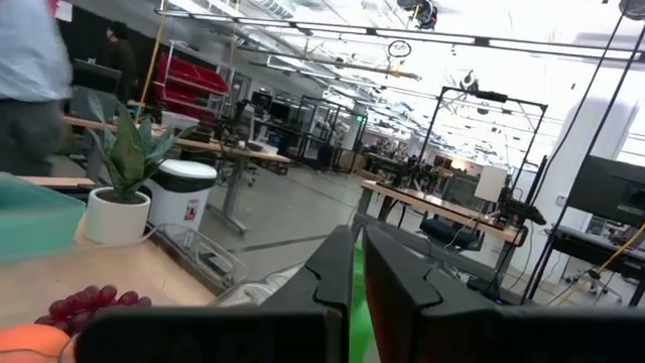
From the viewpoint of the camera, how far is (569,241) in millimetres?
2043

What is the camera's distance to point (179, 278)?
0.519 m

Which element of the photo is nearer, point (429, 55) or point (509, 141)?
point (509, 141)

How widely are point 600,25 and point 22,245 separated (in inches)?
181.66

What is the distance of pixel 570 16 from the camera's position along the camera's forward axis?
10.809 feet

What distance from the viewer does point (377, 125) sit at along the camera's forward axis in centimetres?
529.3

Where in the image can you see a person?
(36,82)

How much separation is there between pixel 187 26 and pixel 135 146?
5273 mm

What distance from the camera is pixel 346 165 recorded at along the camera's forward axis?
5.548m

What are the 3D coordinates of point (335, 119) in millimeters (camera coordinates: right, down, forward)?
(187, -1049, 5433)

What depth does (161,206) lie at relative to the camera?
209.7 cm

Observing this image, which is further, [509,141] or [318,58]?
[318,58]

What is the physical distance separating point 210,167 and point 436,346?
2543mm

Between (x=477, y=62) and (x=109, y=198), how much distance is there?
4671mm

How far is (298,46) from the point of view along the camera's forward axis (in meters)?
5.247

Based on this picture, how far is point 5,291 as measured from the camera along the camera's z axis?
0.386 meters

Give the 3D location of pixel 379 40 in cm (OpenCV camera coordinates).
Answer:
(82.0, -209.1, 479.8)

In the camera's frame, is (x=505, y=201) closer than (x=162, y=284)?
No
